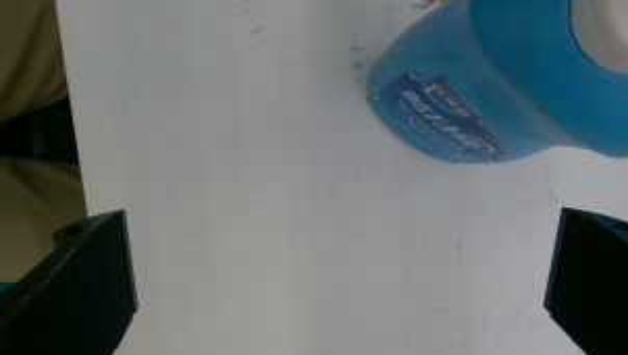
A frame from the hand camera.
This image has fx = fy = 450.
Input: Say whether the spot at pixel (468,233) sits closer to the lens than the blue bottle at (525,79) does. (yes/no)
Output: no
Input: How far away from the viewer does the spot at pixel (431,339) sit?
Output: around 0.302 meters
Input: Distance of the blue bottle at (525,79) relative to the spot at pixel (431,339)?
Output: around 0.214 meters
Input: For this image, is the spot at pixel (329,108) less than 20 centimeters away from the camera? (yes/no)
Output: no
